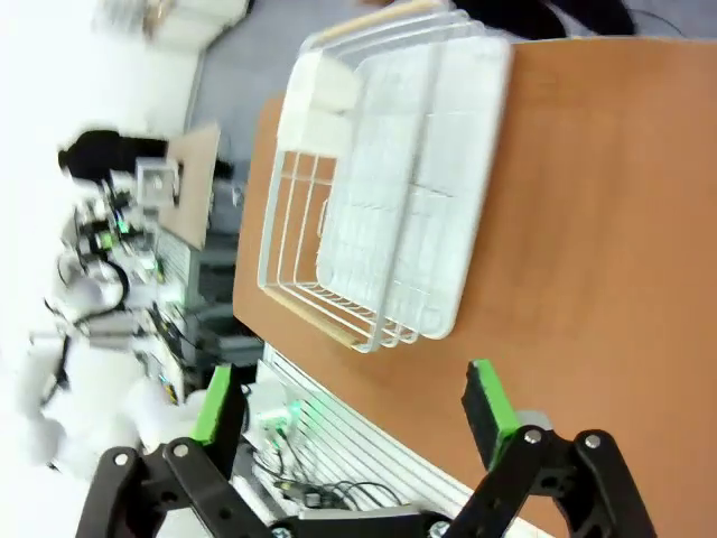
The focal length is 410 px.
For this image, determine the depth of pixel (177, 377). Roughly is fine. Pixel (177, 377) sits about 1.9 meters away.
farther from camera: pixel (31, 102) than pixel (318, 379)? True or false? True.
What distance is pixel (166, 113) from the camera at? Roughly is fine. 4.1 meters.
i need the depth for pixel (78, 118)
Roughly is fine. It's about 3.5 meters away.
